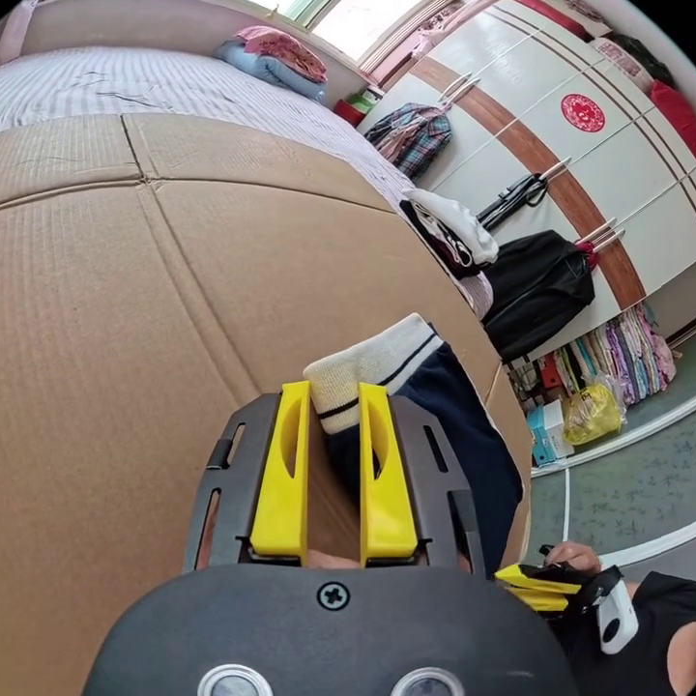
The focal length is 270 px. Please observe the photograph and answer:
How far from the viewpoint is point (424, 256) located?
0.80m

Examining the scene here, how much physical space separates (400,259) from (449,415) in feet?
1.38

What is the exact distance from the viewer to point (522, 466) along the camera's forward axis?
600 mm

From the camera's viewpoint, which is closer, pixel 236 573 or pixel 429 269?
pixel 236 573

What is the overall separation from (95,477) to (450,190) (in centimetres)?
279.4

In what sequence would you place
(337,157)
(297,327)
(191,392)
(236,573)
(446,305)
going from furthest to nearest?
1. (337,157)
2. (446,305)
3. (297,327)
4. (191,392)
5. (236,573)

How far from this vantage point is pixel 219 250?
0.968 feet

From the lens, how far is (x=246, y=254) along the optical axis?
0.32m

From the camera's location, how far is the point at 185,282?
0.800 feet

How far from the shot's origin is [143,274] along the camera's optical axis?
0.22 meters

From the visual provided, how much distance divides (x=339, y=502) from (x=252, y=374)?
5.76 inches

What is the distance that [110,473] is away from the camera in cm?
12.7

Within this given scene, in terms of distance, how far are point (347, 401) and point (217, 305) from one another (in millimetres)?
161

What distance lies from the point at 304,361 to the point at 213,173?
35.6 cm

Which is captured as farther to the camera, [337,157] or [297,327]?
[337,157]

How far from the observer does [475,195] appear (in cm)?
208.4

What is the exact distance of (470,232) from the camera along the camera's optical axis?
3.113 feet

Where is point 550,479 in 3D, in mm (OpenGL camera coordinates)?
(1782, -1051, -1801)

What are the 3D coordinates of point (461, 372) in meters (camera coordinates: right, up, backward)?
(0.181, -0.035, -0.415)

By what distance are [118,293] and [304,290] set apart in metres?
0.22

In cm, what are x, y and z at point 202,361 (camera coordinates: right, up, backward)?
(-12.7, -0.9, -21.7)

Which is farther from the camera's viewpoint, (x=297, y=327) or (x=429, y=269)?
(x=429, y=269)

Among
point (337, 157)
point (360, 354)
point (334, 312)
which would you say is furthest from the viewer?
point (337, 157)
